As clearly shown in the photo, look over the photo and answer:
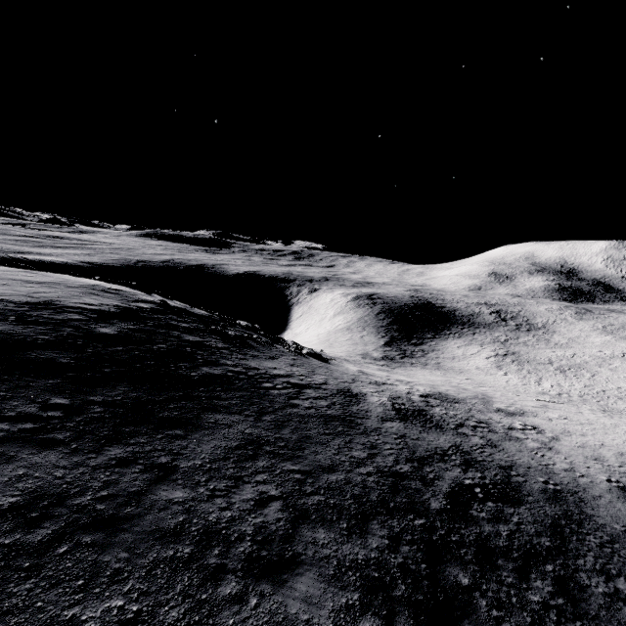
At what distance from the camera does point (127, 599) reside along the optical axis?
6145 mm

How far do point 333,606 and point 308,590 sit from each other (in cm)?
63

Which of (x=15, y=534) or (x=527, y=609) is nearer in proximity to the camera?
(x=15, y=534)

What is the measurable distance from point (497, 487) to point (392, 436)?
4755 mm

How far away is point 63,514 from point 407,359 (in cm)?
5293

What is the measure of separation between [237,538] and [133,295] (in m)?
21.9

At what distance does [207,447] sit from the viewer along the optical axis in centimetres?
1086

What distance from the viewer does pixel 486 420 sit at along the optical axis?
21625 millimetres

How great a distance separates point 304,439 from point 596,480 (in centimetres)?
1543

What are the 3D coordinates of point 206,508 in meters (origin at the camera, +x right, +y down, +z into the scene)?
(-2.92, 5.36, 8.60)

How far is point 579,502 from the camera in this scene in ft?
46.1

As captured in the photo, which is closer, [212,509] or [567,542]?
[212,509]

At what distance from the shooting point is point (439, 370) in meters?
51.2

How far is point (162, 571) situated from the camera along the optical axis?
6.79 metres

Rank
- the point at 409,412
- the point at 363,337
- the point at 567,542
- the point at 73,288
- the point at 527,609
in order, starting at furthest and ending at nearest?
the point at 363,337, the point at 73,288, the point at 409,412, the point at 567,542, the point at 527,609

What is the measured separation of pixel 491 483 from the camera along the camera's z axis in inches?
547

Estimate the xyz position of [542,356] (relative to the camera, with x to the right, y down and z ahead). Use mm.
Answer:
(42389, 8044, 57844)

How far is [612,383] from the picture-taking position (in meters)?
43.8

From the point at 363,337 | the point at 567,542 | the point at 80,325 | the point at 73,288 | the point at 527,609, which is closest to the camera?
the point at 527,609

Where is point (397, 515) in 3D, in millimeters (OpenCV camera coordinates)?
(2847, 6829, 10531)

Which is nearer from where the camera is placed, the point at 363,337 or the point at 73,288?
the point at 73,288

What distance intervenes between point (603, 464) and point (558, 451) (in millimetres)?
2204

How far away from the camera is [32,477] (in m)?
7.87
